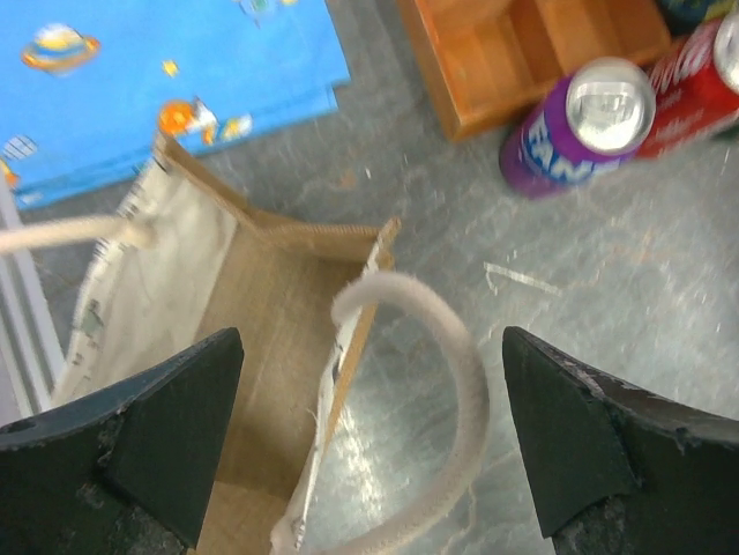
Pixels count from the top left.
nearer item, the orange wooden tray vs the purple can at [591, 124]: the purple can
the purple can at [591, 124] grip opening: 0.061 m
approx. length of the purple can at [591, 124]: 0.118 m
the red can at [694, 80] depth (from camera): 0.280 m
